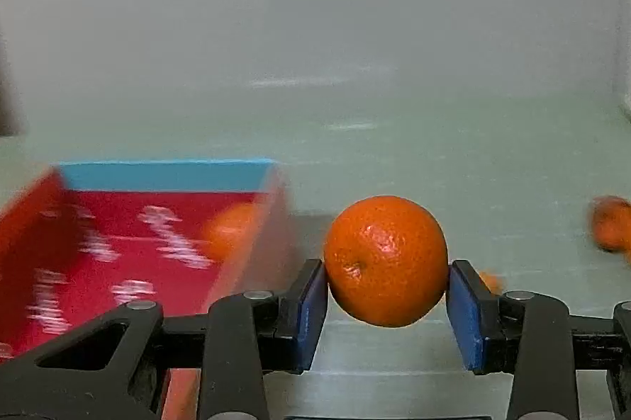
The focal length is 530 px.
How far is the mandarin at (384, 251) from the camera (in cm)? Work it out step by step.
Real span ≈ 3.7 cm
Edge pixels: (369, 197), (405, 326)
Span in pixels = √((405 - 369)² + (326 - 197)²) = 134 px
Depth = focal length · real span / span in pixels = 530 · 3.7 / 134 = 14.6 cm
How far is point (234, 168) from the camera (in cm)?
29.9
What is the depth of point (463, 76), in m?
0.517
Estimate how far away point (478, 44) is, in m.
0.502
